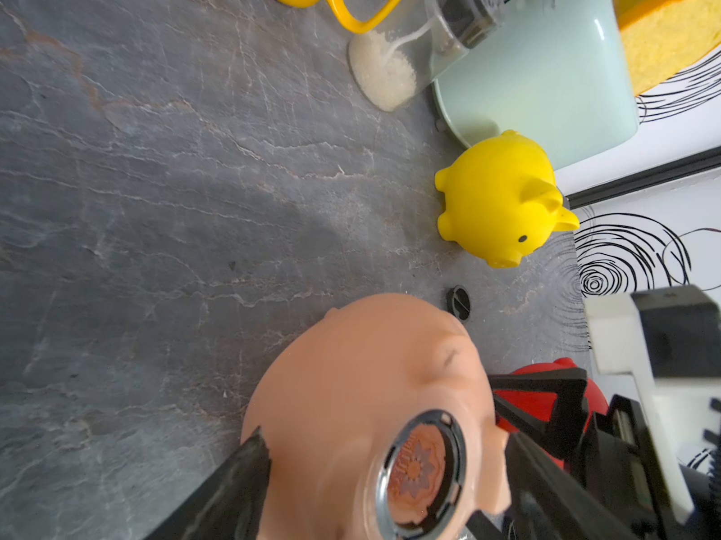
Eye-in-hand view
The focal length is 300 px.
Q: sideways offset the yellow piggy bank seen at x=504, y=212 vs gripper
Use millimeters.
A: Right 102 mm
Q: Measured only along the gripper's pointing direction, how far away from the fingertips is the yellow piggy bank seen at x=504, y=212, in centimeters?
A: About 19.3 cm
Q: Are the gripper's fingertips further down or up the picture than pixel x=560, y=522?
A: Up
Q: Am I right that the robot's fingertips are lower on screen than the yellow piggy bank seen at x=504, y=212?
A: Yes
